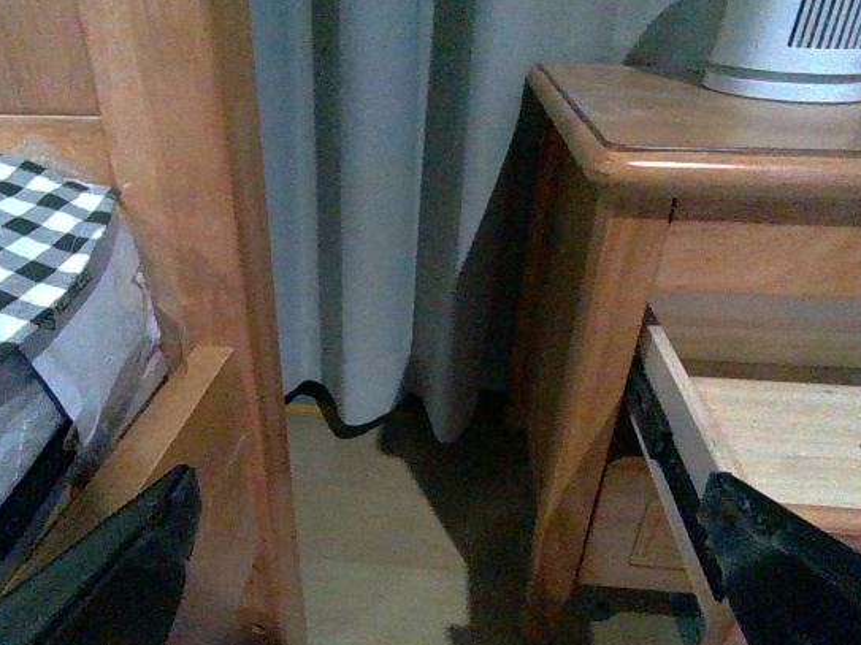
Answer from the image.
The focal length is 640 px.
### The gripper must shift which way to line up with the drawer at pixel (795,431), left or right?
Easy: right.

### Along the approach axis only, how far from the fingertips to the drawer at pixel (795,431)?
23.5cm from the fingertips.

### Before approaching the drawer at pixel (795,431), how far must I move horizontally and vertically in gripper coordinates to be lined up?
You'd move 24.0cm right and 16.2cm down.

